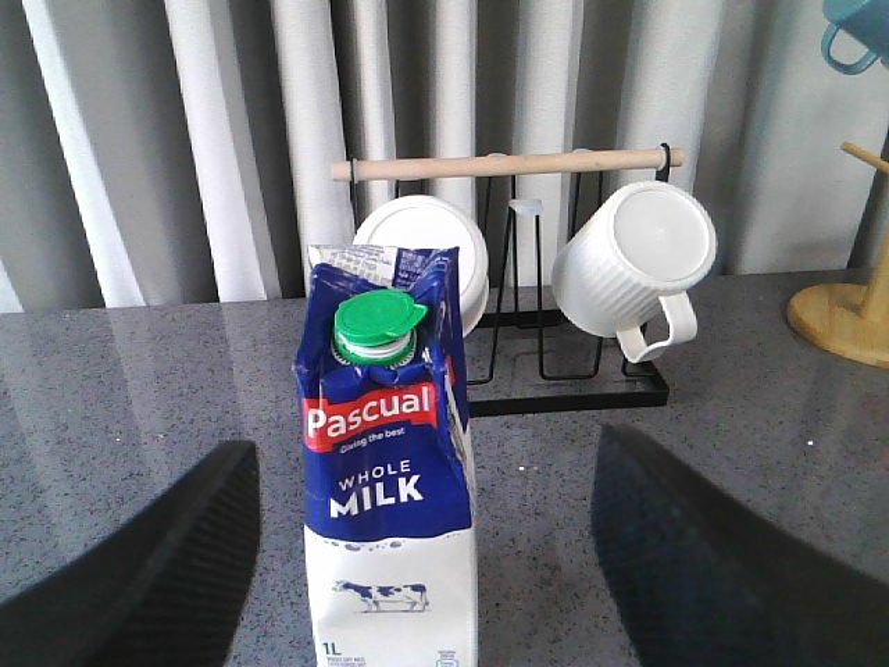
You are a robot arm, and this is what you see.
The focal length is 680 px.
the cup at pixel 646,246 real width = 4 in.
